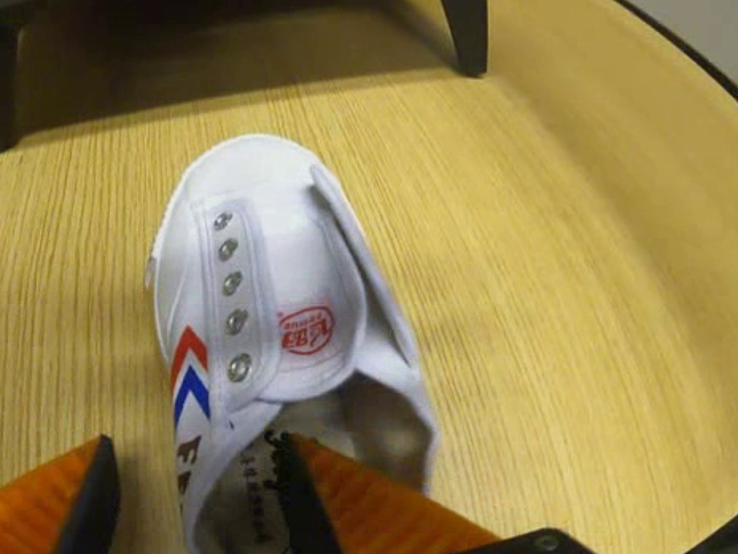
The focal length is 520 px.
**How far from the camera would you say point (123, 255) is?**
23.2 centimeters.

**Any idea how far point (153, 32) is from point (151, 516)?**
37.4 centimeters.

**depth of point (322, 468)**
13.2 centimeters.

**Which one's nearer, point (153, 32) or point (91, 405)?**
Point (91, 405).

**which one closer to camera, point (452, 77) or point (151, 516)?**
Point (151, 516).

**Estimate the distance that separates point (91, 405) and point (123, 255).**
8.6 centimeters.

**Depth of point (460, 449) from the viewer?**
21.0 centimeters.

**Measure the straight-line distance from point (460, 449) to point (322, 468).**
9.7 centimeters.

